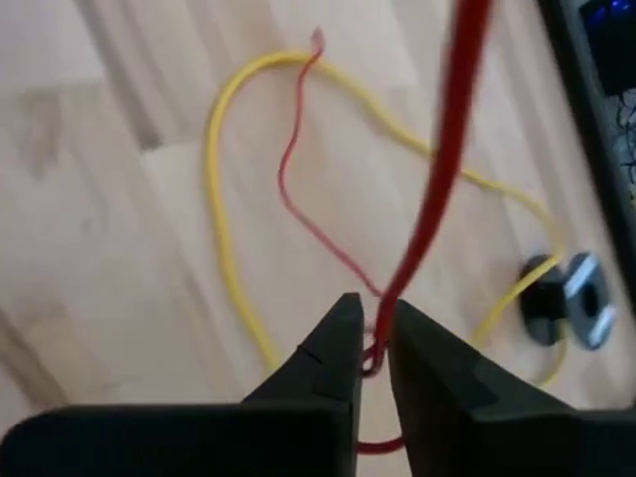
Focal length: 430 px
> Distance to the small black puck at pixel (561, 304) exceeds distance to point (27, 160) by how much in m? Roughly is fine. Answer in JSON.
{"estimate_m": 0.12}
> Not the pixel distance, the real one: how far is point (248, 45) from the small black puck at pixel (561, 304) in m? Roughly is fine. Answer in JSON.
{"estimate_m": 0.25}
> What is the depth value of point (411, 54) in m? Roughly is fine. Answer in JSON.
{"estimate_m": 0.27}
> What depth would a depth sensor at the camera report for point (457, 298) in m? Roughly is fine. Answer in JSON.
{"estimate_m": 0.26}
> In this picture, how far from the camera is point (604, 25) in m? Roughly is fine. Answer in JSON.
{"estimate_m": 1.97}
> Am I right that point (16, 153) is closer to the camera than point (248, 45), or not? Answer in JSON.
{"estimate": true}
